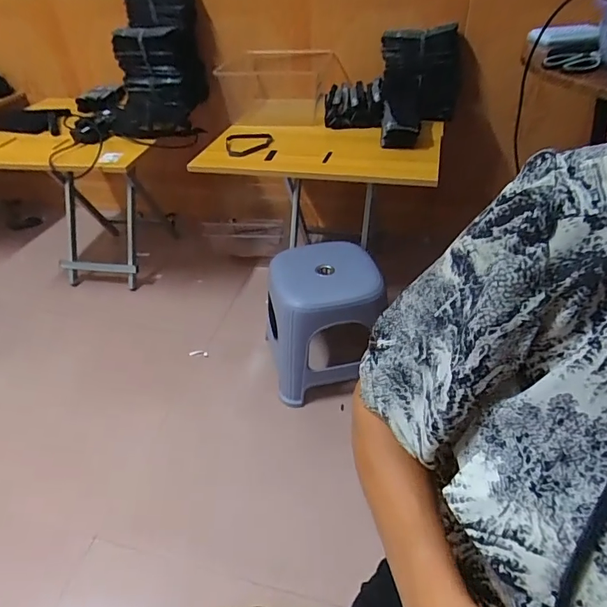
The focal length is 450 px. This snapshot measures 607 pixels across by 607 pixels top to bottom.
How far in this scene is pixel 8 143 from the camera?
1206mm

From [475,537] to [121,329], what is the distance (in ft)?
5.103

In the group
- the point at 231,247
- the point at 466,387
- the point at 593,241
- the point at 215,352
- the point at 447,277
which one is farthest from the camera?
the point at 231,247

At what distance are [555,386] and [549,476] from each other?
1.75 inches

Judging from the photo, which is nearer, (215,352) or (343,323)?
(343,323)

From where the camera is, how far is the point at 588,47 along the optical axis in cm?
80.7

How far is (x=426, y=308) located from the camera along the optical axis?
0.953 ft

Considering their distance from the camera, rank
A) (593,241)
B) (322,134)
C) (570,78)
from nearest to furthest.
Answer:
(593,241), (570,78), (322,134)

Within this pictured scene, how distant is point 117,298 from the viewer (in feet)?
5.189

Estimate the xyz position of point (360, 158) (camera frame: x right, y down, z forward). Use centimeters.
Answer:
(13.6, -34.6, 106.7)

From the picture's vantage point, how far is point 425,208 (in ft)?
4.889

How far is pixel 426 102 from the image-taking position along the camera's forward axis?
48.97 inches

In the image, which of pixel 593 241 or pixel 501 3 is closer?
pixel 593 241

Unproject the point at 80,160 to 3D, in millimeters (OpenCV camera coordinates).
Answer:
(-567, -363, 1137)

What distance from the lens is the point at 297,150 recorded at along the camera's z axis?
1.119 meters

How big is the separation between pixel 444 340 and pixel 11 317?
1.660 metres

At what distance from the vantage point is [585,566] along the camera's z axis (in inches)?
7.98

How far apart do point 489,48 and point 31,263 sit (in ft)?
5.162

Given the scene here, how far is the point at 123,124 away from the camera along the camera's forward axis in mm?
1323

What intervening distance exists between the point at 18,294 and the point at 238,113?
3.179 feet

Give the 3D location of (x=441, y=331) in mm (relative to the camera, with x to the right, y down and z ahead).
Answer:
(83, 17, 271)

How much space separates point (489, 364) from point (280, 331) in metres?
0.837

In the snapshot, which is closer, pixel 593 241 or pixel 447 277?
pixel 593 241
